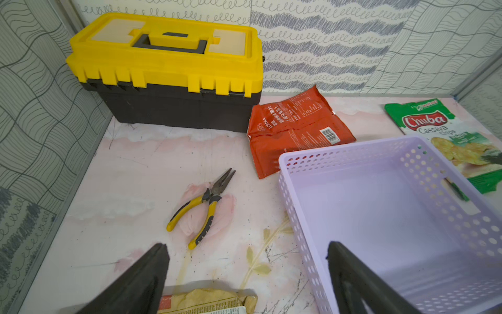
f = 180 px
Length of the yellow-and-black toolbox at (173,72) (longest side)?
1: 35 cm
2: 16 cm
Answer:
1: 35 cm
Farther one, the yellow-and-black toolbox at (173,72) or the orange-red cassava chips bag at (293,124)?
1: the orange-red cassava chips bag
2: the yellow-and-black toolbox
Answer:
1: the orange-red cassava chips bag
